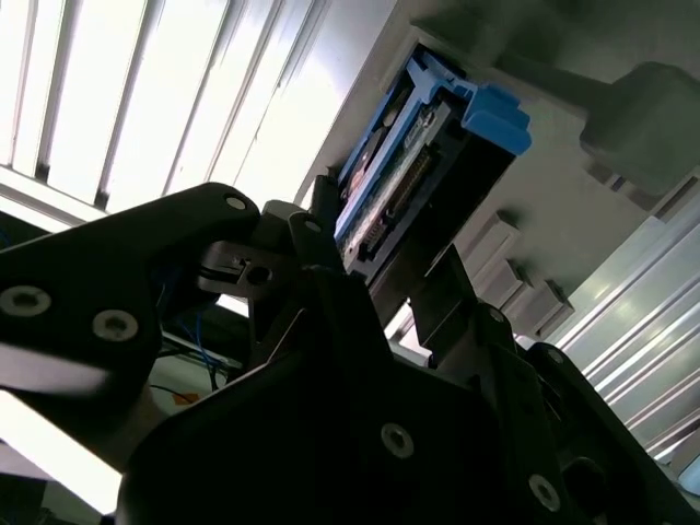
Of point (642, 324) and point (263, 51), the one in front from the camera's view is point (263, 51).
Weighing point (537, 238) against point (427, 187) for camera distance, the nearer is point (427, 187).
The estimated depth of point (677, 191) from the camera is 0.248 metres.
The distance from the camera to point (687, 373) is 0.357 metres.
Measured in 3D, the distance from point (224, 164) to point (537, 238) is 0.213 metres.
